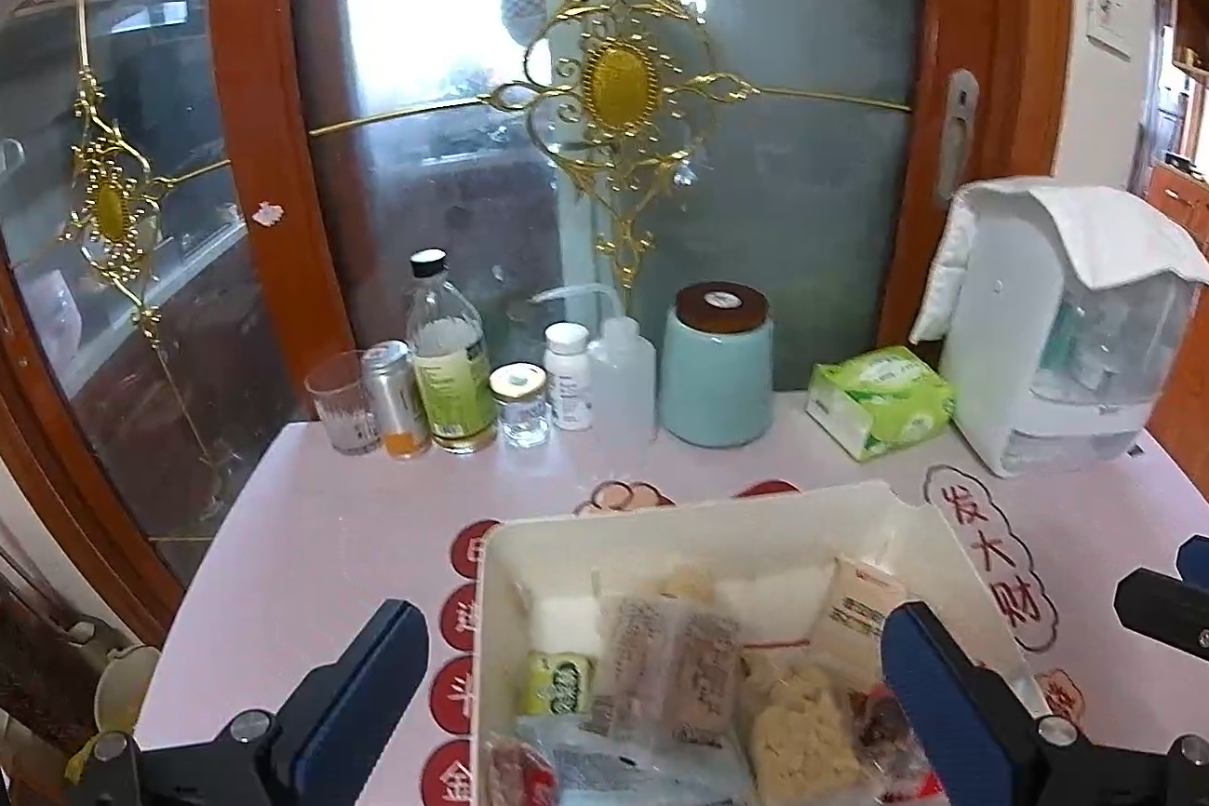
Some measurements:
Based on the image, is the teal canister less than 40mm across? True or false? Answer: false
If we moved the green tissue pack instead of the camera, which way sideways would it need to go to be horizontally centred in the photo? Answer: left
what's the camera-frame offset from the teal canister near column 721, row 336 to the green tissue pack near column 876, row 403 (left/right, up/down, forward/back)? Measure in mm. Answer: right: 152mm, down: 54mm, forward: 27mm
